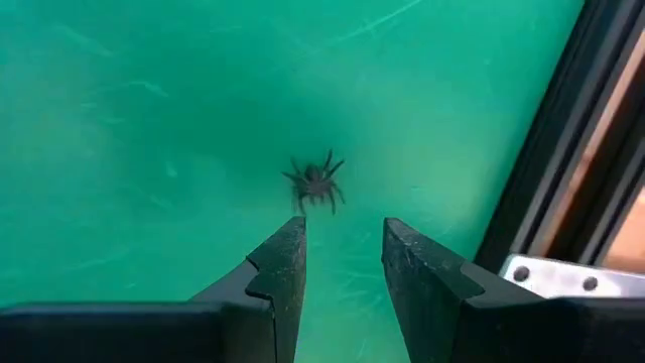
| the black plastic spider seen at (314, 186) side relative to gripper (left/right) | left |
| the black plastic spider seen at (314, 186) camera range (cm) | 16 |
